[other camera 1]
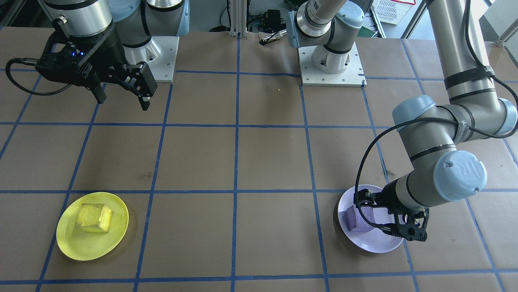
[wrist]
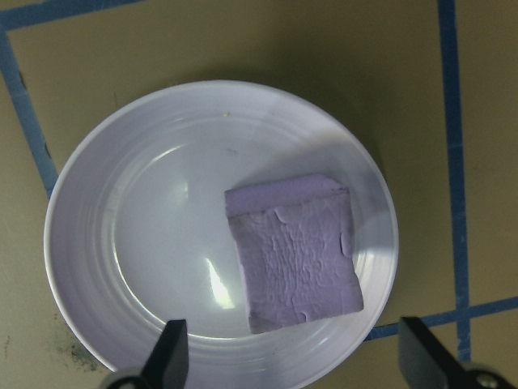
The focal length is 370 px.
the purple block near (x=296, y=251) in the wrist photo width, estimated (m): 0.054
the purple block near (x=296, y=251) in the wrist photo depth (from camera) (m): 0.175
